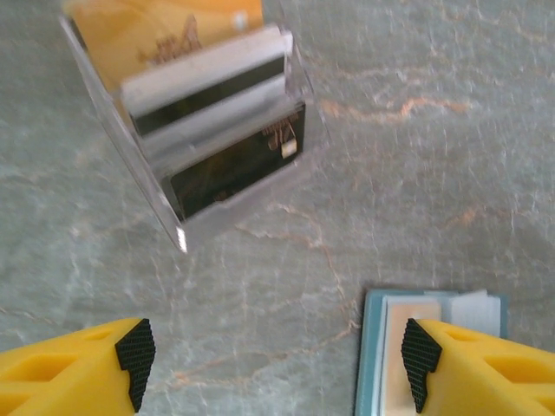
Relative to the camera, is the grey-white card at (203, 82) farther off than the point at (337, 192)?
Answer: no
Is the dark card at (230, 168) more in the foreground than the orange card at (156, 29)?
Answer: no
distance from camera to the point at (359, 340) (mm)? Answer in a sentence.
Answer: Along the camera's viewing axis, the point at (359, 340) is 254 millimetres out.
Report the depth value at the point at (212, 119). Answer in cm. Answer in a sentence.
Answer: From where the picture was taken, the point at (212, 119) is about 17.2 centimetres away.
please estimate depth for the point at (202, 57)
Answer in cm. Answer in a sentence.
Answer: Measured from the camera, the point at (202, 57) is 15.8 centimetres away.
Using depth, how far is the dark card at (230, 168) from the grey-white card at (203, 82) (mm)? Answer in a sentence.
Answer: The vector from the dark card at (230, 168) to the grey-white card at (203, 82) has a length of 45 millimetres.
